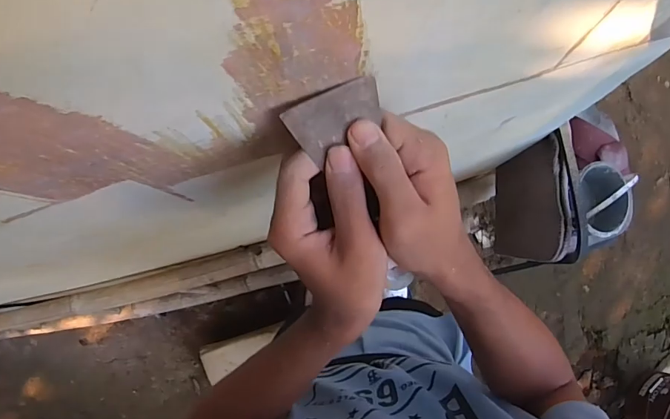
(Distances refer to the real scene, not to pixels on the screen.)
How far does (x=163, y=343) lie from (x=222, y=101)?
1.696m

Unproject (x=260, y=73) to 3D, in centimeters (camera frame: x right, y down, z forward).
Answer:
(-3.3, -6.3, 20.4)

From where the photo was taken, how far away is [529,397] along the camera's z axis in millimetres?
366

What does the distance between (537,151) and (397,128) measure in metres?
0.745

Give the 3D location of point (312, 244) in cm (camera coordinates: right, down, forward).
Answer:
(-1.4, 2.2, 28.1)

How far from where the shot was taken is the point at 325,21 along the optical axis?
0.176 meters

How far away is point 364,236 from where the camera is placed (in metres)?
0.274

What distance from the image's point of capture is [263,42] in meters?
0.176

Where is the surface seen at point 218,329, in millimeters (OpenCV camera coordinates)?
(-447, 480, 1725)

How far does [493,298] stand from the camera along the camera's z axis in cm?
33.0

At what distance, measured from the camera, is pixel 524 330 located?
0.353 meters

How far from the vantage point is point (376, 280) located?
0.971 feet

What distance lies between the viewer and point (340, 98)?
25.3 centimetres

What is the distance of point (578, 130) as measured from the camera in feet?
3.910
